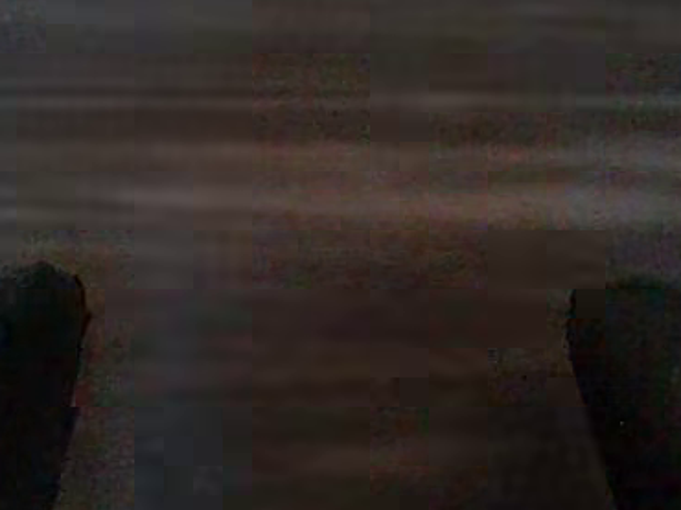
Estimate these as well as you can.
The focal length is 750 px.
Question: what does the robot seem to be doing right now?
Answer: it's hard to tell, since the gripper is open with nothing clearly between its fingers and the view is dark and blurry.

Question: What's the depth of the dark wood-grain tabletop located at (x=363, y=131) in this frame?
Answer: approx. 14.9 centimeters

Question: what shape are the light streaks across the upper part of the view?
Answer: long, blurry horizontal bands

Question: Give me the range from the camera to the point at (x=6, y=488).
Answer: approx. 7.1 centimeters

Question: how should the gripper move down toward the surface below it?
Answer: lower it slowly and stop at light contact, since the view is too dark and blurry to judge the surface well.

